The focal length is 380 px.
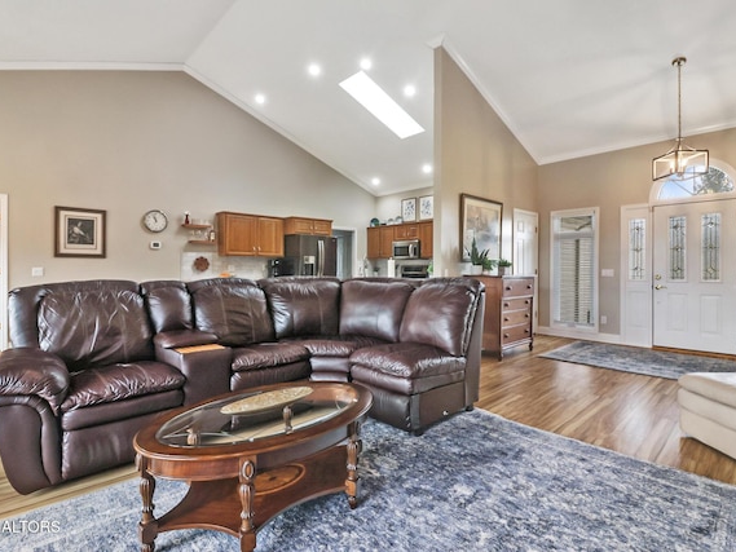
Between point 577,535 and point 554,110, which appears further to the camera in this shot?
point 554,110

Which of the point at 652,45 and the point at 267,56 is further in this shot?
the point at 267,56

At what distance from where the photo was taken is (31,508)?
176 cm

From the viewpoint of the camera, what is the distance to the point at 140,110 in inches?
214

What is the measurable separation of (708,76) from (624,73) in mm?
857

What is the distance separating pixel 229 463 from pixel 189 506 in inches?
16.7

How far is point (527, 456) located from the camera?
2.31 m

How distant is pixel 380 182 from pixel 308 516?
23.2 ft

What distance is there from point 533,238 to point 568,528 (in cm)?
559

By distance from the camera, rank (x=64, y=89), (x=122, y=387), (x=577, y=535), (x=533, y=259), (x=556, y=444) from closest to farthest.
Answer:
(x=577, y=535) → (x=122, y=387) → (x=556, y=444) → (x=64, y=89) → (x=533, y=259)

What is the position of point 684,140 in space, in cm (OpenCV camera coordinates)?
(435, -187, 541)

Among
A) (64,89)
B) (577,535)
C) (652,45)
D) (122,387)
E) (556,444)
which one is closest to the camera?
(577,535)

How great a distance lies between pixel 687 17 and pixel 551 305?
4152 millimetres

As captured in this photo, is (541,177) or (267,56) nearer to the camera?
(267,56)

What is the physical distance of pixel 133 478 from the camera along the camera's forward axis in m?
2.03

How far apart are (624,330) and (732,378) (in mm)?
3742

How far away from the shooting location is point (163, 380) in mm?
2264

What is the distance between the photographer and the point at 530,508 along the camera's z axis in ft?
5.91

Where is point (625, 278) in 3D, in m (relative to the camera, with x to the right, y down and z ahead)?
(3.85, 0.04, 5.88)

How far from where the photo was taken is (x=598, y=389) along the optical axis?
373cm

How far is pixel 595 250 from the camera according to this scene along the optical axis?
617 centimetres

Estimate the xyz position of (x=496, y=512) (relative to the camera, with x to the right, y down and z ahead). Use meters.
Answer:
(0.58, 1.08, 1.77)

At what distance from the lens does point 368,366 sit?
277cm
